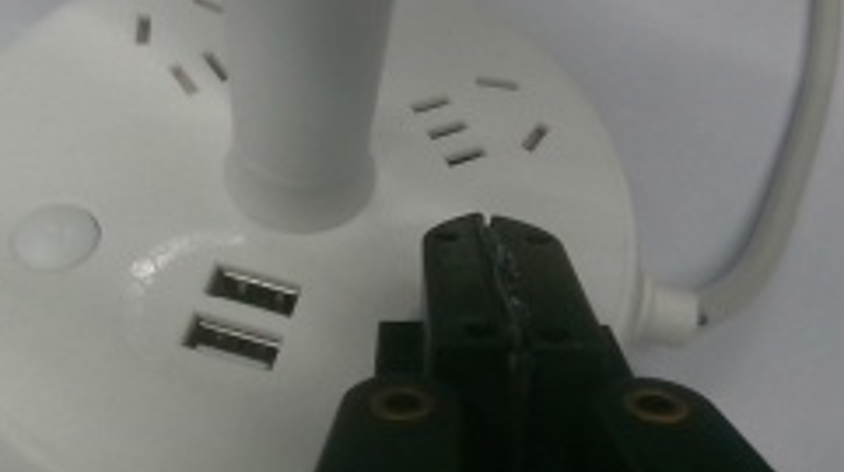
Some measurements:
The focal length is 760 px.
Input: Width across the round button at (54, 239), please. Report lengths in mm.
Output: approx. 13 millimeters
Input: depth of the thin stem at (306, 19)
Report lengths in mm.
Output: approx. 89 millimeters
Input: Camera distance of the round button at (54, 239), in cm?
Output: approx. 11 centimeters
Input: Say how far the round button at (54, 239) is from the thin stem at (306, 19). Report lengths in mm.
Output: approx. 54 millimeters
